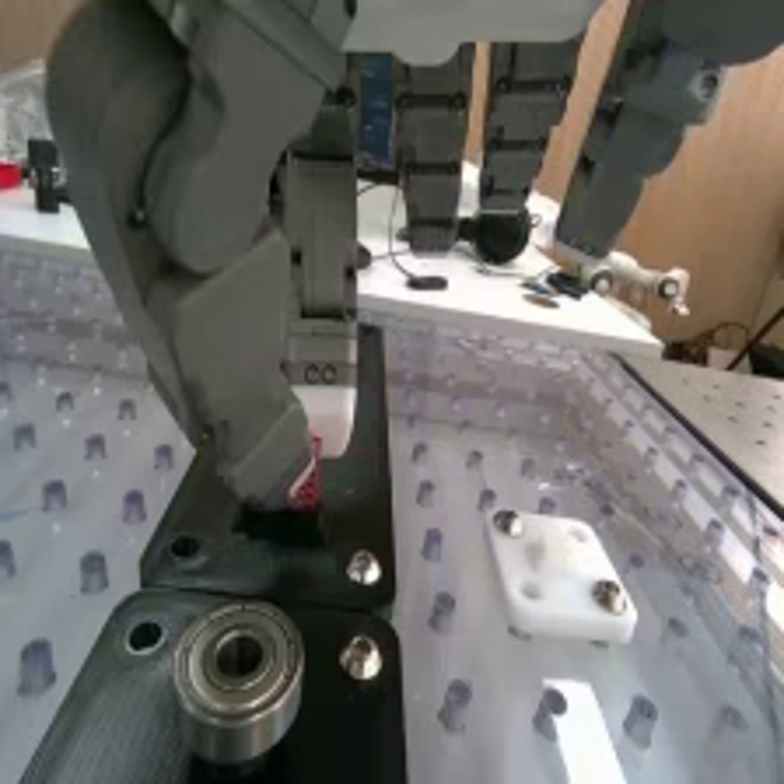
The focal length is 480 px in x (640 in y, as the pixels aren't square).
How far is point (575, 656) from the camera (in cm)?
13.6
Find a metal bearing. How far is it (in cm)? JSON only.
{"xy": [239, 666], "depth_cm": 9.5}
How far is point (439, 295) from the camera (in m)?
0.693
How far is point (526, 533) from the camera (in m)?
0.163
